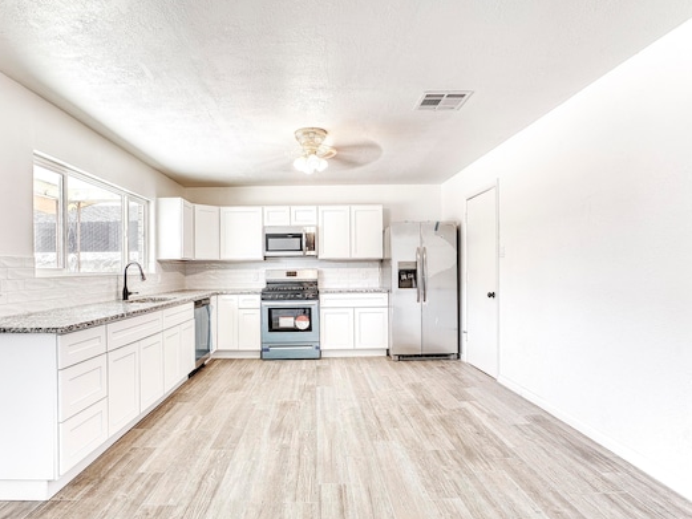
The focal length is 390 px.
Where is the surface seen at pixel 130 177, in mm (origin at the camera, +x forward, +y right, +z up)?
(3953, -2307, 884)

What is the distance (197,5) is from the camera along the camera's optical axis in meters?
1.74

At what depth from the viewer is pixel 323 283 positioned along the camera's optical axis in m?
5.75

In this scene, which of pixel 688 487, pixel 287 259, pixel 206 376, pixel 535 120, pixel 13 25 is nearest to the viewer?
pixel 13 25

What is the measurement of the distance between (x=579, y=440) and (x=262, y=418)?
226cm

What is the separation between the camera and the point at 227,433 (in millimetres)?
2776

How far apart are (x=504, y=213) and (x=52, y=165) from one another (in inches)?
158

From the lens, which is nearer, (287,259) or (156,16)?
(156,16)

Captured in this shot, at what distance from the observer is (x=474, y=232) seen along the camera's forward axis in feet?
15.7

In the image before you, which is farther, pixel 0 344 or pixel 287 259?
pixel 287 259

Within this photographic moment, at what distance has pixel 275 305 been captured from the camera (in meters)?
5.08

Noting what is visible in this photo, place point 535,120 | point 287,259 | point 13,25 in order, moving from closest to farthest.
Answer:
point 13,25 < point 535,120 < point 287,259

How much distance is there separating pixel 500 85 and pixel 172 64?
2.13 meters

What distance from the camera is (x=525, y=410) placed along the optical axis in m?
3.34

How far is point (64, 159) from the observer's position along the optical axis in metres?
2.82

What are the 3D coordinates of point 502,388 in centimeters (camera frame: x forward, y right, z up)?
(396, 152, -126)

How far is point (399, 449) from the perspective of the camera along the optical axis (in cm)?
260

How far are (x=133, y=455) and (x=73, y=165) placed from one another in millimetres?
2254

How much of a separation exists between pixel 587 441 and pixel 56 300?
3872mm

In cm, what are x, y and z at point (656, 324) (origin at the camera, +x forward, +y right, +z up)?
(229, 170, -36)

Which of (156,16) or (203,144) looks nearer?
(156,16)

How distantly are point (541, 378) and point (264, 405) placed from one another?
7.68 feet

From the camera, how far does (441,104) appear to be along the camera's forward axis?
2967mm
